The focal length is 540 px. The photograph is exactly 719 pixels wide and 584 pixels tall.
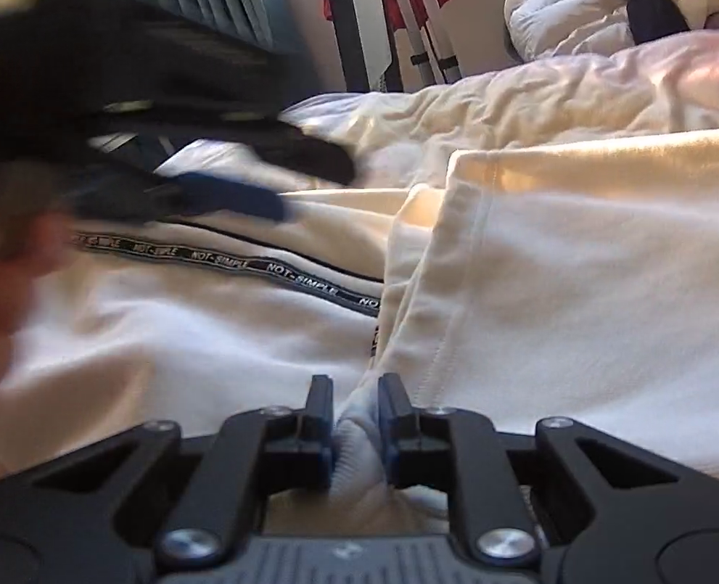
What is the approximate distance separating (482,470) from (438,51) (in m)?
1.321

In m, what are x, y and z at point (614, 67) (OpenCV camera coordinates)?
(0.237, -0.205, 0.429)

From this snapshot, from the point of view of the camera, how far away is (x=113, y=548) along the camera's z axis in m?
0.053

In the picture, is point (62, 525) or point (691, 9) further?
point (691, 9)

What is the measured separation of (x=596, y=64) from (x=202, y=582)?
20.35 inches

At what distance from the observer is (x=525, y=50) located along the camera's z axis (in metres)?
0.978

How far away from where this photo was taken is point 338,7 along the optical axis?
2.738 feet

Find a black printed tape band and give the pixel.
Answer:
(231, 264)

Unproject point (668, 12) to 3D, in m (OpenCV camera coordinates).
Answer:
(0.590, -0.520, 0.799)

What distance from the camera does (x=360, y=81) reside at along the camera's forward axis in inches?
35.71

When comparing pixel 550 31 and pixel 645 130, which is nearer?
pixel 645 130

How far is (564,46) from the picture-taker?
2.915 feet

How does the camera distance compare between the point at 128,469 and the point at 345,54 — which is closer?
the point at 128,469

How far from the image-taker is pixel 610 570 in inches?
1.98

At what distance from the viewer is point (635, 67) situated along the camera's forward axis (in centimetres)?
41.3

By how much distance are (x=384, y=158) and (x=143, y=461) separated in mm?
405

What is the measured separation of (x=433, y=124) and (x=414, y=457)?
0.430 metres

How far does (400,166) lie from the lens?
1.427 ft
